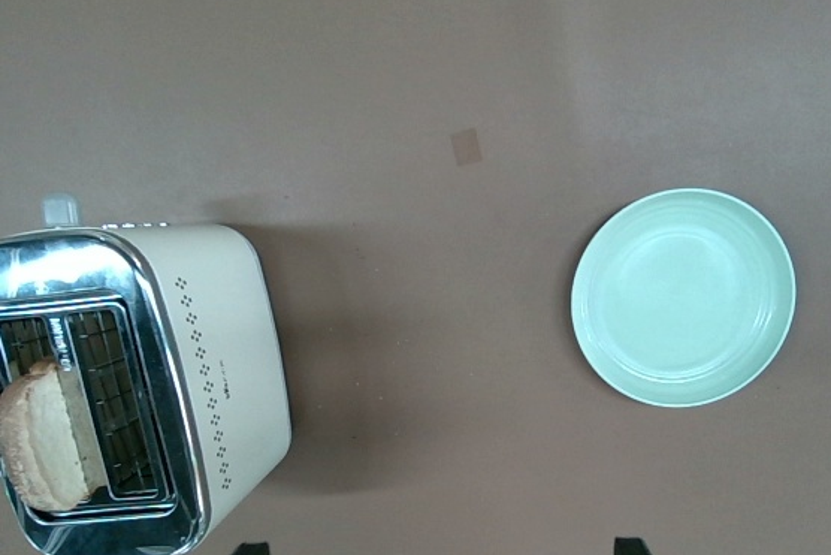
Is the mint-green plate at (685, 289) less wide than 0.28 meters? Write 1 for yes and 0 for no.

1

Compared with the toaster, is the mint-green plate at (685, 289) further right or left in the photo?

Right

With the bread slice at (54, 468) as the reference, is the mint-green plate at (685, 289) down or up on screen?

Up

What horizontal direction, left or right, takes the bread slice to the mint-green plate at (685, 289) in this picture?

Right

Toward the toaster in the image: is the bread slice moved up or down?

Up

